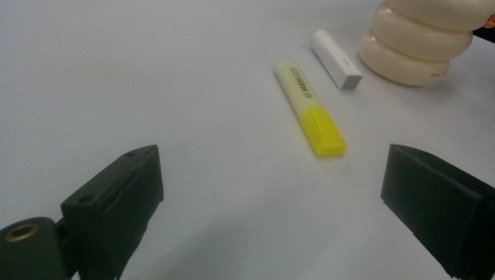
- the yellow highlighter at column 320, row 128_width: 21 millimeters
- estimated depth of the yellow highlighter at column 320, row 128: 191 millimeters
